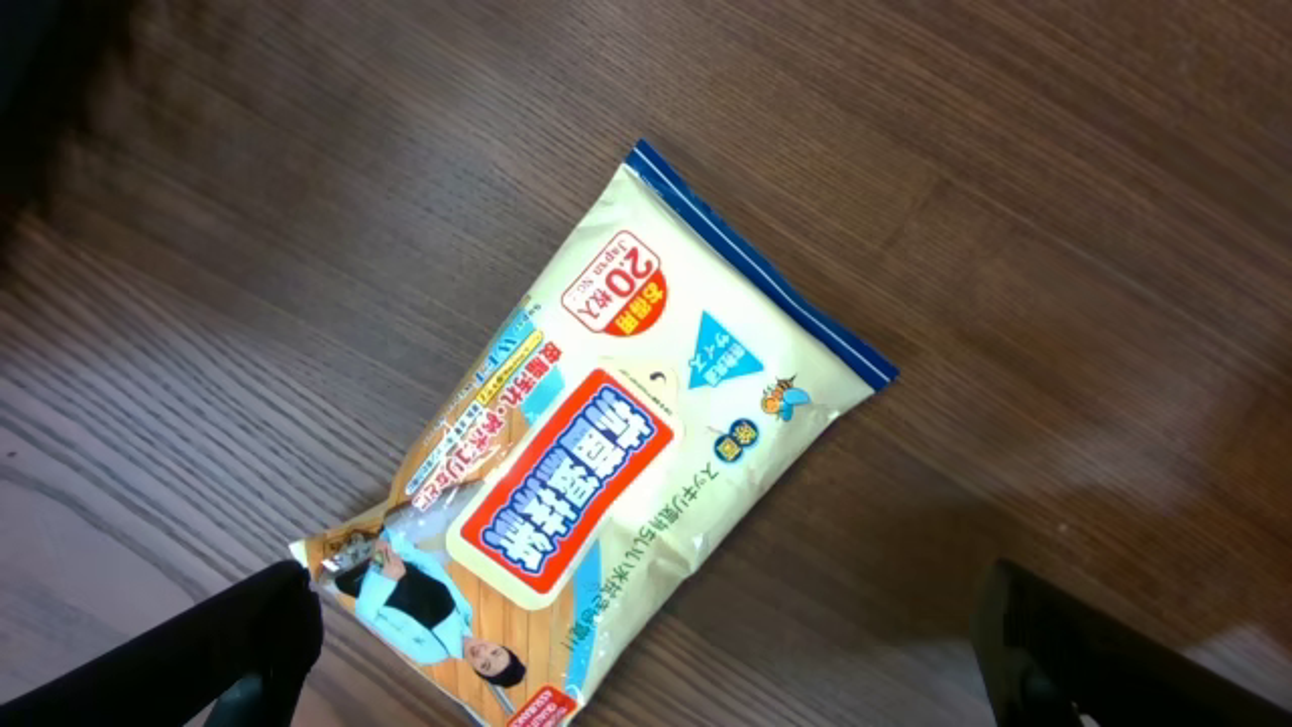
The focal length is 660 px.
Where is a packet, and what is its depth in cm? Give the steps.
Position in the image: (661, 376)
Edge pixels: (404, 658), (765, 260)
Apparent span = sqrt((765 - 404)^2 + (658 - 260)^2) = 537 px
Real span: about 20.9 cm
Depth = focal length * real span / apparent span = 660 * 20.9 / 537 = 25.7 cm
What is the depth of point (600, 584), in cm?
25.4
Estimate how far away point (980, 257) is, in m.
0.274
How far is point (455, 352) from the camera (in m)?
0.284
